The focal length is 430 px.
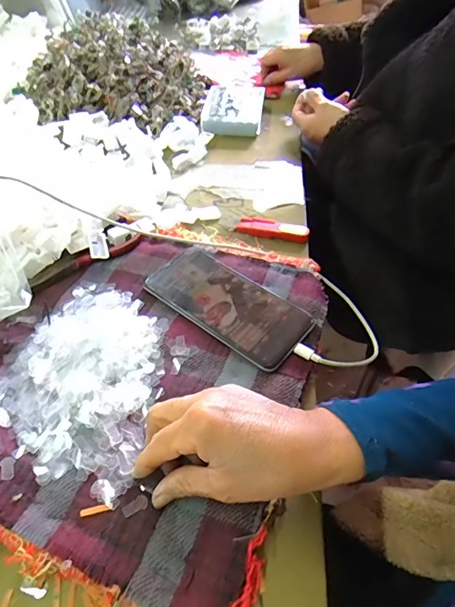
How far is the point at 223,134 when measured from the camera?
68.8 cm

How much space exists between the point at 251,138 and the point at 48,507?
1.900ft

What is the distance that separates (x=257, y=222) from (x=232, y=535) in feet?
1.109

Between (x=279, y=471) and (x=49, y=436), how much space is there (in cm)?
17.9

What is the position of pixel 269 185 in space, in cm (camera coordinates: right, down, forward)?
(5.7, -15.9, 58.4)

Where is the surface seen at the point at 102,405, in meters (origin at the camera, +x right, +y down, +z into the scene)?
(-0.100, 0.081, 0.343)

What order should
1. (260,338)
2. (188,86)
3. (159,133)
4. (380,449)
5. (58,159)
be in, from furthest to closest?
(188,86), (159,133), (58,159), (260,338), (380,449)

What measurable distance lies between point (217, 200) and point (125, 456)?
1.183 feet

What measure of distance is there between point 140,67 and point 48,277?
1.491 feet

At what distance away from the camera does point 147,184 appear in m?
0.575

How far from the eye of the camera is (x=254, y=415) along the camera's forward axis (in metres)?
0.275

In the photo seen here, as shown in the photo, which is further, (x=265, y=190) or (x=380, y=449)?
(x=265, y=190)

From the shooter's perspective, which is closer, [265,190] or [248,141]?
[265,190]

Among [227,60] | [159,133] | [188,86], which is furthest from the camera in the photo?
[227,60]

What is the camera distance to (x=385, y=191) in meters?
0.512

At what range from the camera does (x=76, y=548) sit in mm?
281

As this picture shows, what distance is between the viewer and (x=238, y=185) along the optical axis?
590 millimetres

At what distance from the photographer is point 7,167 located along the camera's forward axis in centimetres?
53.5

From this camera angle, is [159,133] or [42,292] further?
[159,133]

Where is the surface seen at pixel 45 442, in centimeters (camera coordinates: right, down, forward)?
(-13.7, 10.4, 32.5)

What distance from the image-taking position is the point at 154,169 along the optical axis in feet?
1.970

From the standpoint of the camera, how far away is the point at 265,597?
10.79 inches

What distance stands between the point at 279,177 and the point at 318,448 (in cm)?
41.8
